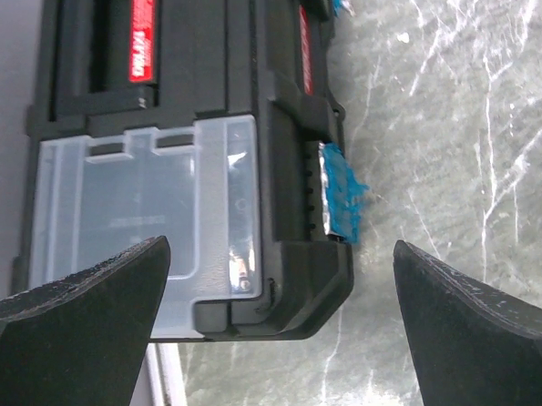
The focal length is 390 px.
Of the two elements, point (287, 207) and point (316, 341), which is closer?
point (287, 207)

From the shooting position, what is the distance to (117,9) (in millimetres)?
277

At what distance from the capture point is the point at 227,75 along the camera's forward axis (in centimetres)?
23.5

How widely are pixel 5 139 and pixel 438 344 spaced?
1.291ft

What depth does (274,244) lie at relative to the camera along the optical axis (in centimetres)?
21.2

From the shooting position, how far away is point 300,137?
26.7cm

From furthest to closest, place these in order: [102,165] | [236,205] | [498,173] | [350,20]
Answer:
[350,20] > [498,173] > [102,165] > [236,205]

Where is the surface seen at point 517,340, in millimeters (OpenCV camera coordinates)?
(42, 23, 64)

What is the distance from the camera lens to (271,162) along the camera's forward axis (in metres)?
0.223

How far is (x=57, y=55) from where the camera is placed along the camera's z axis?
269 millimetres

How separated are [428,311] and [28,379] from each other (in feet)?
0.310

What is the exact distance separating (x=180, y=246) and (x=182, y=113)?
0.079 meters

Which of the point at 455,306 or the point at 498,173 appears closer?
the point at 455,306

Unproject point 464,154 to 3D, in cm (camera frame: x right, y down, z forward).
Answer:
(19.8, -5.0, 39.0)

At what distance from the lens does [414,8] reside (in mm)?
431

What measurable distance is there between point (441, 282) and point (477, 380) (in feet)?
0.084

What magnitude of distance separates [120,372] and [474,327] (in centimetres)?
9.4

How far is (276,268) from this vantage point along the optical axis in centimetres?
21.0

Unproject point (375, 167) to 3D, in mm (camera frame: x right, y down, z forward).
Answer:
(111, -37, 411)

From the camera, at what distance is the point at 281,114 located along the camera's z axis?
236 mm

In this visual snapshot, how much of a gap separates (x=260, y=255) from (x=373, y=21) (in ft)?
1.150

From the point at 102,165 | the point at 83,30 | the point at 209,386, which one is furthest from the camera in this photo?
the point at 209,386
